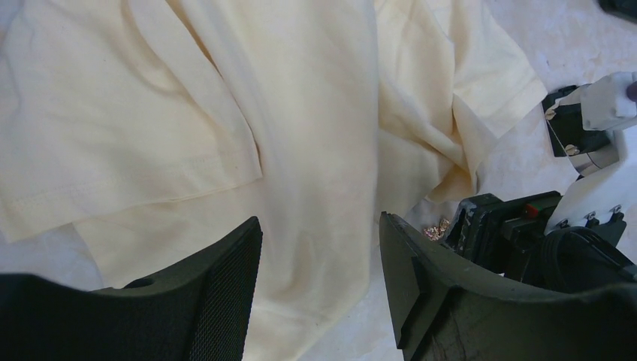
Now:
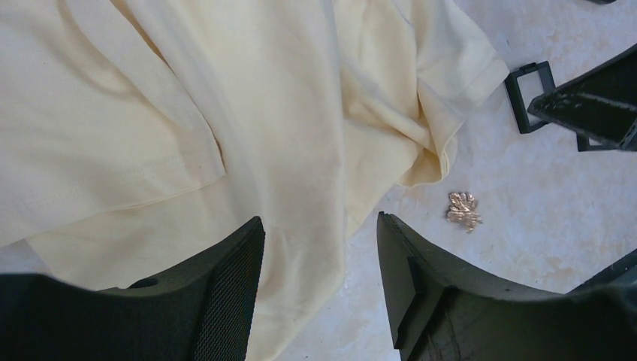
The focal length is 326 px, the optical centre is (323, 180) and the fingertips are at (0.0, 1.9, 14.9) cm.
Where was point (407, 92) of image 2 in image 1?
[442, 107]
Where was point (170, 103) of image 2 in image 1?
[216, 105]
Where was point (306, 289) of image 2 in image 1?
[329, 295]
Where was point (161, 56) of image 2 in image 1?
[211, 60]
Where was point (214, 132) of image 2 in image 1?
[254, 135]
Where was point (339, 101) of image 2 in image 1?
[375, 111]
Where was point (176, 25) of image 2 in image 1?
[226, 32]
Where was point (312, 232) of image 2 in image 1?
[340, 238]
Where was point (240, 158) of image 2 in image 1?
[276, 161]
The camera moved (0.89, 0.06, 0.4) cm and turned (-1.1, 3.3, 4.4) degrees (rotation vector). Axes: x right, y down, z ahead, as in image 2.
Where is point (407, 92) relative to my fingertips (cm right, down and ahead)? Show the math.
Same point in image 1: (442, 107)
Lens distortion: small
With the camera's turn undone = (442, 107) rotated by (1.1, -3.3, -4.4) degrees = (416, 94)
Disparity in x = 416 - 407 = 9 px, too small to triangulate
Depth ≈ 28.6 cm
Right of the camera = (x - centre x) · depth / focal length = (407 - 323) · 28.6 / 326 = 7.4 cm
Down from the camera = (y - centre y) · depth / focal length = (92 - 180) · 28.6 / 326 = -7.7 cm
Offset = (right, down, depth) - fingertips = (7.4, -7.7, 28.6) - (0.0, 1.9, 14.9) = (7.4, -9.6, 13.7) cm
Between the fingers? no
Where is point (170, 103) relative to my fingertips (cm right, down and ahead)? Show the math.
Same point in image 1: (216, 105)
Lens distortion: small
With the camera's turn undone = (216, 105) rotated by (1.1, -3.3, -4.4) degrees = (188, 106)
Disparity in x = 188 - 170 = 18 px
Pixels from centre = 188 - 323 = -135 px
Depth = (focal length · move right - pixels from centre · move ahead) / disparity = (326 · 0.89 - (-135) · 0.4) / 18 = (290.14 - (-54)) / 18 = 344.14 / 18 = 19.1 cm
Right of the camera = (x - centre x) · depth / focal length = (170 - 323) · 19.1 / 326 = -9.0 cm
Down from the camera = (y - centre y) · depth / focal length = (103 - 180) · 19.1 / 326 = -4.5 cm
Offset = (right, down, depth) - fingertips = (-9.0, -4.5, 19.1) - (0.0, 1.9, 14.9) = (-9.0, -6.4, 4.2) cm
Between the fingers? no
